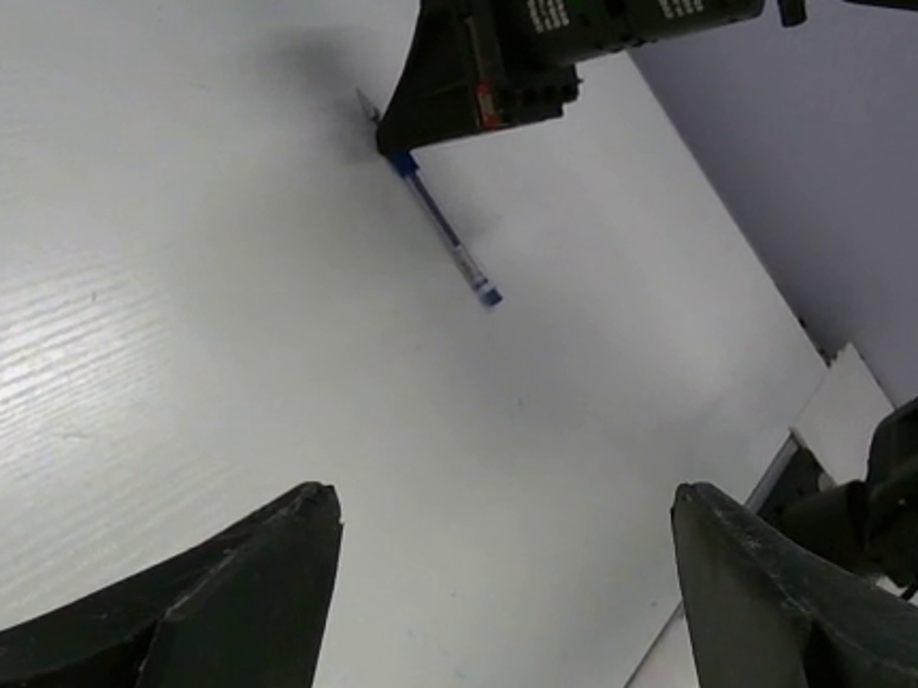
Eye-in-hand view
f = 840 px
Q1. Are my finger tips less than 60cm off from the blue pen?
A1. yep

